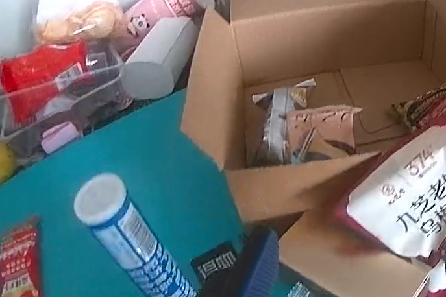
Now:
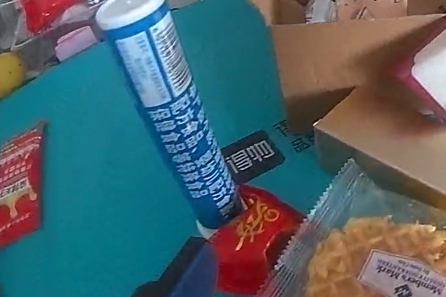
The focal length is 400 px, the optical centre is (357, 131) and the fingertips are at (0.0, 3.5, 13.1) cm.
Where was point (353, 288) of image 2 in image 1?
out of view
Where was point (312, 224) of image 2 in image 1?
out of view
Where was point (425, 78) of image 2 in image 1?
[359, 214]
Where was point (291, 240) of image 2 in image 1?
out of view
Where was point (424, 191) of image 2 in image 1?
out of view
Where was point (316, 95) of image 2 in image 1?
[270, 220]
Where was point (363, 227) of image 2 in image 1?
out of view
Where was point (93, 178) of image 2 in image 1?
[86, 278]
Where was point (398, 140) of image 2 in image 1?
[342, 260]
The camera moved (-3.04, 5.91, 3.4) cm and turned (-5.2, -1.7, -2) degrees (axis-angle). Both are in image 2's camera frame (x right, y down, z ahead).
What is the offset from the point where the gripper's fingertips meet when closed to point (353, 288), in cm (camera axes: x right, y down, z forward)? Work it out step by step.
In image 1: out of view, so can't triangulate
Estimated depth ≈ 16.7 cm
Right of the camera ≈ -0.2 cm
Down from the camera ≈ 6.9 cm
From the fingertips = (right, down, depth) − fingertips = (-0.2, 6.9, 16.7) − (0.0, 3.5, 13.1) = (-0.2, 3.4, 3.6) cm
Would the fingertips close on that exact spot? no
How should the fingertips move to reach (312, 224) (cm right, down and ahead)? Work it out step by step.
In image 1: out of view, so can't triangulate
Estimated depth ≈ 19.5 cm
Right of the camera = (x − centre x) × depth ÷ focal length = (312 − 357) × 19.5 ÷ 400 = -2.2 cm
Down from the camera = (y − centre y) × depth ÷ focal length = (224 − 131) × 19.5 ÷ 400 = 4.5 cm
From the fingertips = (right, down, depth) − fingertips = (-2.2, 4.5, 19.5) − (0.0, 3.5, 13.1) = (-2.2, 1.0, 6.4) cm
Would the fingertips close on that exact spot? no
